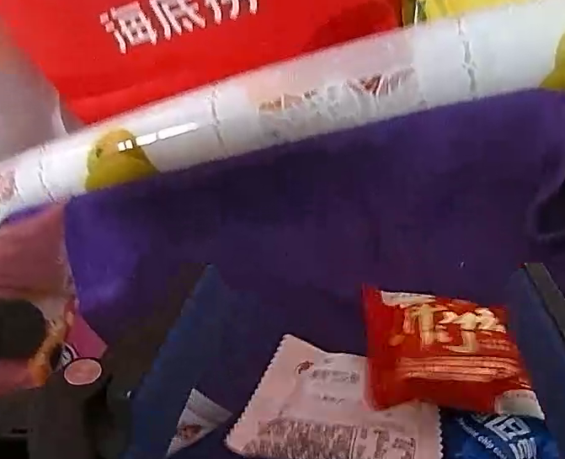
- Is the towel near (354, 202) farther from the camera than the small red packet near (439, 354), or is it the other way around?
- the towel
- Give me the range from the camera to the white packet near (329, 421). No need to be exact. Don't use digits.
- one hundred seventy-five millimetres
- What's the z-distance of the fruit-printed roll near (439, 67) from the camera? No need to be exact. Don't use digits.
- two hundred fifteen millimetres
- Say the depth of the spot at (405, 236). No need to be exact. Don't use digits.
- two hundred twenty-four millimetres
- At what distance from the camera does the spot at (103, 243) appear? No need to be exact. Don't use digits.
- two hundred eighty-seven millimetres
